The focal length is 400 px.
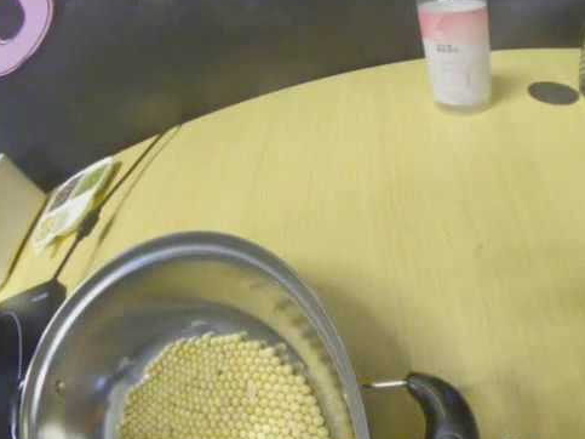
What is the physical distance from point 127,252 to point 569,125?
39.3 cm

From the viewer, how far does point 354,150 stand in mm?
374

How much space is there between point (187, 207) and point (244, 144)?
0.110 meters

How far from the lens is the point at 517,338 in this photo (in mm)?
188

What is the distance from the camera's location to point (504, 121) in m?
0.332

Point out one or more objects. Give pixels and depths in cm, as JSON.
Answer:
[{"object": "small bottle", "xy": [454, 33], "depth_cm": 29.3}, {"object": "pot", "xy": [143, 300], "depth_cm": 26.3}]

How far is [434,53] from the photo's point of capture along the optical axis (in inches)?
12.68

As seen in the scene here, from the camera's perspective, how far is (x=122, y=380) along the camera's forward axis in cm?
28.2

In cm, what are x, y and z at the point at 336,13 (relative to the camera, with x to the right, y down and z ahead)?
(2.4, -29.8, 43.5)

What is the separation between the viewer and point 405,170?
32.7 centimetres

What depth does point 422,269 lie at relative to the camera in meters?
0.249

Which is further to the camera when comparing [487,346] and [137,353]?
[137,353]

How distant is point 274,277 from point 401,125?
258 millimetres

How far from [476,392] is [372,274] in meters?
0.116

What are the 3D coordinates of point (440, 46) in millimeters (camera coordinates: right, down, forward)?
(115, -187, 311)

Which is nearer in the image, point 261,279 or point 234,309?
point 261,279

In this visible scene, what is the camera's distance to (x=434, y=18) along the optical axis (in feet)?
0.959

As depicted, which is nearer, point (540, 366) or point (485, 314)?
point (540, 366)
